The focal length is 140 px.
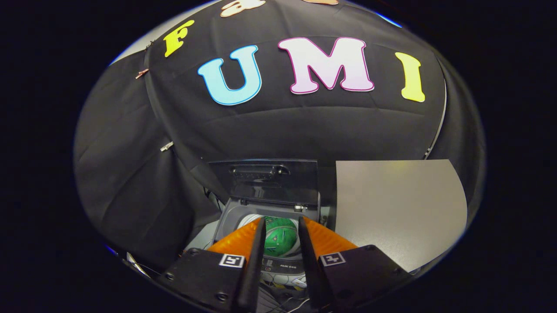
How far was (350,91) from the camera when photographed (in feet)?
1.53

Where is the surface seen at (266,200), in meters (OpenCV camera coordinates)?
(-0.062, 0.169, 0.525)

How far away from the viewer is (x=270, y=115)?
0.61 m

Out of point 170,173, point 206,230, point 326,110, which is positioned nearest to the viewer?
point 326,110

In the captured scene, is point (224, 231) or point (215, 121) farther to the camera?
point (215, 121)

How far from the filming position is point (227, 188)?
520 mm

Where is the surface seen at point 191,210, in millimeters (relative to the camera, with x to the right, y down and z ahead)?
(-841, 513, 1051)

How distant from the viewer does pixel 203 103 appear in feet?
1.92

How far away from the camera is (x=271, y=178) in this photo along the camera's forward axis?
15.73 inches

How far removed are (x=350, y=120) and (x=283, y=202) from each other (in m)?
0.49

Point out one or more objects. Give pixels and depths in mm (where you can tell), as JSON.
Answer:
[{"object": "green clothes", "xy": [280, 237]}, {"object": "plain grey table", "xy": [391, 204], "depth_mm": 186}, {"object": "washing machine lid", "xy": [265, 181], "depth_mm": 422}]

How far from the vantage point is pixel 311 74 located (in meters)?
0.45

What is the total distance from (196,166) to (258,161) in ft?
2.60

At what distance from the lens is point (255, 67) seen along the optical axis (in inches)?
17.62

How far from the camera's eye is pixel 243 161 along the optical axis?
40.4cm

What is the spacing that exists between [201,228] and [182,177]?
2.625 feet

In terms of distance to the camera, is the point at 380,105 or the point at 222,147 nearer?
the point at 380,105

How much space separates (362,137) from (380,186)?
0.47 meters
